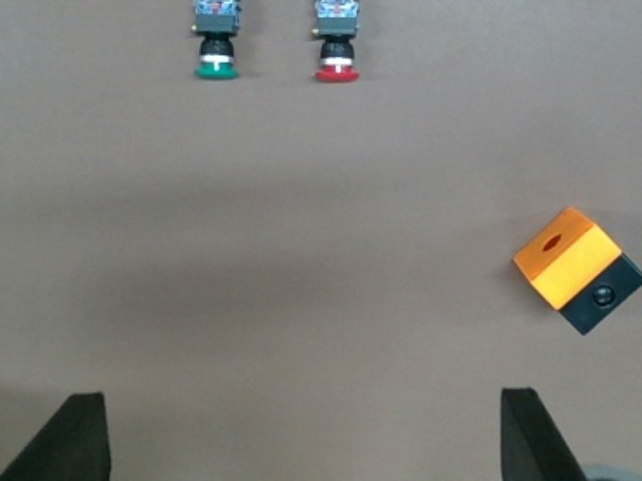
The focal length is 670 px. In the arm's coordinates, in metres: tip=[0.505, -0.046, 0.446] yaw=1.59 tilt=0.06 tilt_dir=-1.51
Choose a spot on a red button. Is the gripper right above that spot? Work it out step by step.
Red button: at (340, 32)
Where the gripper would land: (362, 164)
Offset right in the picture ≈ -0.018 m
Offset up in the picture ≈ 0.118 m
Picture right, in the arm's axes = (cos(yaw), sin(yaw)) = (cos(1.59), sin(1.59)) = (-0.019, 1.000)
Picture up, in the arm's axes = (-sin(yaw), cos(yaw)) = (-1.000, -0.019)
Move = offset right × picture right + offset up × picture up = -0.018 × (-0.019, 1.000) + 0.118 × (-1.000, -0.019) = (-0.118, -0.020) m
Goal = tip + move = (0.505, -0.046) + (-0.118, -0.020) = (0.387, -0.066) m
Distance to move = √((-0.118)² + (-0.020)²) = 0.120 m
Lined up (within 0.02 m)? 0.120 ≥ 0.02, so no
